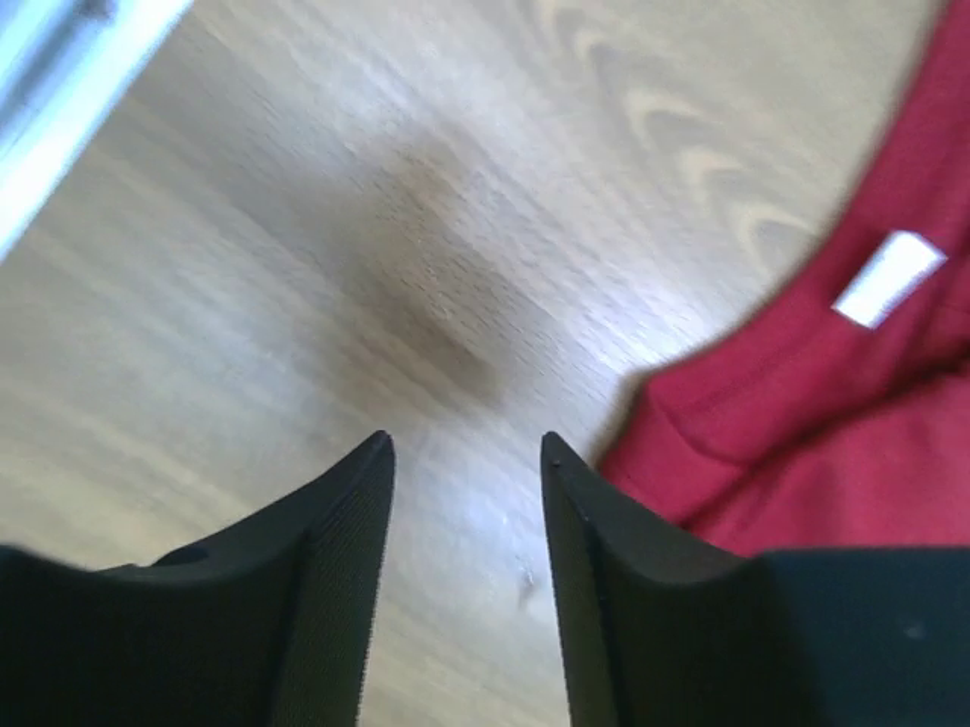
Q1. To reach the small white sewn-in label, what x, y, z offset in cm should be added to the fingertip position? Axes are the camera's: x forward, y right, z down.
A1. (1.4, 12.2, -4.9)

